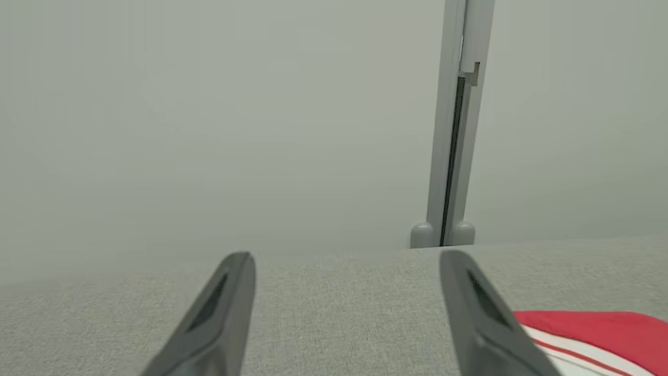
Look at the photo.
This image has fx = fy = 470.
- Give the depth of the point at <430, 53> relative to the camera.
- Looks like 27.5 inches.
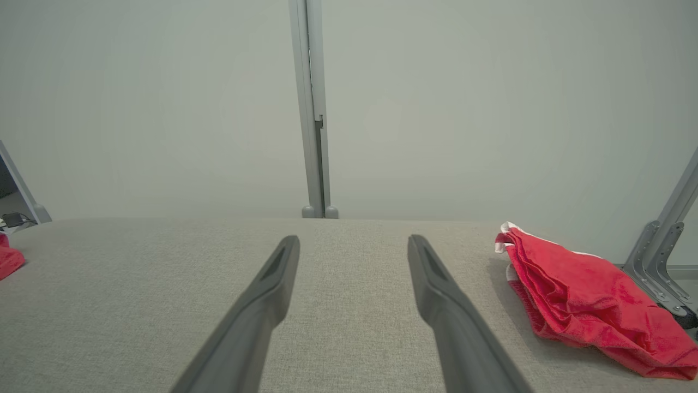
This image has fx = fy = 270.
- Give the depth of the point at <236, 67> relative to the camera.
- Looks like 26.0 inches.
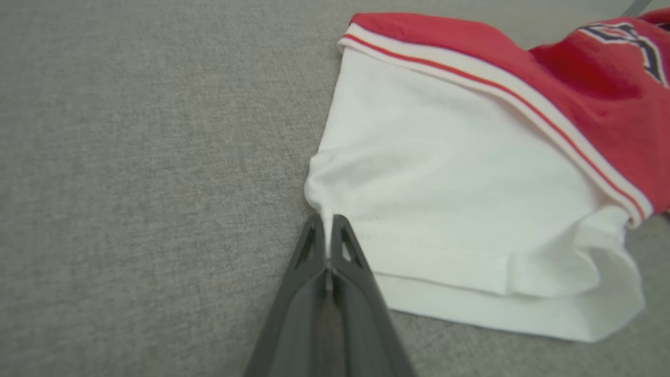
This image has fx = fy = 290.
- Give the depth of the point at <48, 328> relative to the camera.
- Looks like 2.7 inches.
